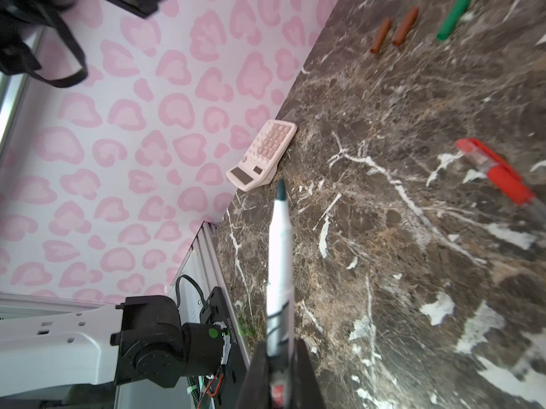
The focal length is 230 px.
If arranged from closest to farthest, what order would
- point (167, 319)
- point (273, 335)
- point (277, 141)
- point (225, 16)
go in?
point (273, 335)
point (167, 319)
point (277, 141)
point (225, 16)

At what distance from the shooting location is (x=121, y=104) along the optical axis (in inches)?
17.87

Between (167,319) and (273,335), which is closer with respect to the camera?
(273,335)

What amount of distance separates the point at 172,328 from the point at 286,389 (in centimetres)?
26.5

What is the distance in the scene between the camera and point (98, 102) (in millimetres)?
439

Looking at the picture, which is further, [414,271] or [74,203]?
[74,203]

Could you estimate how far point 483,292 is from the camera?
155 mm

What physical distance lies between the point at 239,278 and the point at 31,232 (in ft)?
1.458

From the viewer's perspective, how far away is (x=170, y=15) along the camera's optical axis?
0.431 m

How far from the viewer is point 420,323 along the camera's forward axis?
0.177 m

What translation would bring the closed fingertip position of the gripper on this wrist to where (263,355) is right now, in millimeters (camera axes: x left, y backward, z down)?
(4, 23, -6)

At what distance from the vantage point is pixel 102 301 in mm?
587

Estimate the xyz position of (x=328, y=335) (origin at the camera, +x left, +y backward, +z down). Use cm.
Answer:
(-5.7, -23.4, 12.6)

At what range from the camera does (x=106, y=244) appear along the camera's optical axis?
542 mm

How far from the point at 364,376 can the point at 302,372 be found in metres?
0.174

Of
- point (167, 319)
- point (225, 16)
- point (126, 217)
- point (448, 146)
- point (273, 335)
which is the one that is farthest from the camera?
point (126, 217)

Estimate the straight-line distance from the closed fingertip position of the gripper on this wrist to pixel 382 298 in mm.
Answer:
151

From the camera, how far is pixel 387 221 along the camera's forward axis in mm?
225

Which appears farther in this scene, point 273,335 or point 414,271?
point 414,271

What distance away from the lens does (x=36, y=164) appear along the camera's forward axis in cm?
43.7

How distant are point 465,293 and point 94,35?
0.607 m

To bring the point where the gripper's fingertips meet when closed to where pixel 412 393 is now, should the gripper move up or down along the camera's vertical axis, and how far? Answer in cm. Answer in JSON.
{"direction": "down", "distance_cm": 8.0}

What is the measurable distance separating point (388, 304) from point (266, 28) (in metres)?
0.543

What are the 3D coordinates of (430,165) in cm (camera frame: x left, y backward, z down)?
(-14.7, -21.0, -3.4)

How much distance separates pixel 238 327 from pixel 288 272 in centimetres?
32.0

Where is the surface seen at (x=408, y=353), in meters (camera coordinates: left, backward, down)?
(-0.106, -0.176, 0.109)

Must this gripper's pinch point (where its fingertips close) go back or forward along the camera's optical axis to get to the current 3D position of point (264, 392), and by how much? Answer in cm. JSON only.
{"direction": "back", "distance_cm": 3.4}
